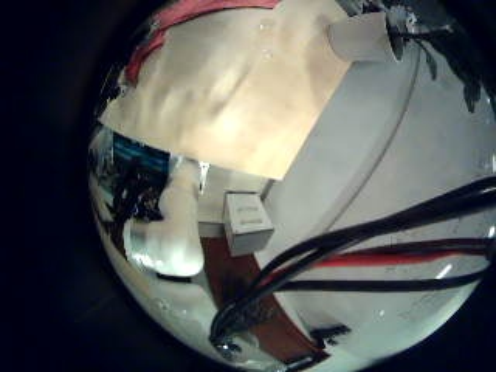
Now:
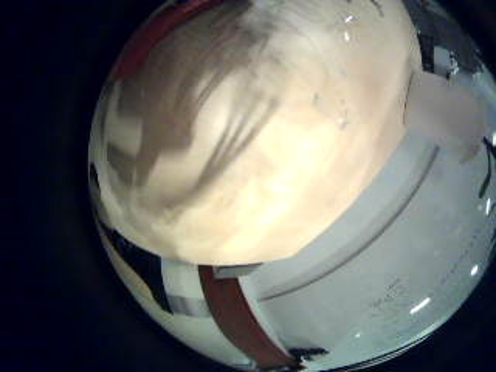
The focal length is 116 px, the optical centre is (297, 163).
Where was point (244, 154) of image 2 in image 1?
[232, 68]
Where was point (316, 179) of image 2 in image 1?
[267, 81]
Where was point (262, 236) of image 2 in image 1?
[245, 123]
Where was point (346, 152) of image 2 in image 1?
[280, 68]
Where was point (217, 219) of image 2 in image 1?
[221, 100]
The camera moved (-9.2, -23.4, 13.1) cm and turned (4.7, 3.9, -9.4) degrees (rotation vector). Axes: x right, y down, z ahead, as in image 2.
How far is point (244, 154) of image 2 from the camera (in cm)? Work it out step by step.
Same point in image 1: (232, 68)
Lens distortion: too large to triangulate
Depth: about 8.7 cm
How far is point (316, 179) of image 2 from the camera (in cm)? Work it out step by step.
Same point in image 1: (267, 81)
Lens distortion: too large to triangulate
Depth: about 15.2 cm
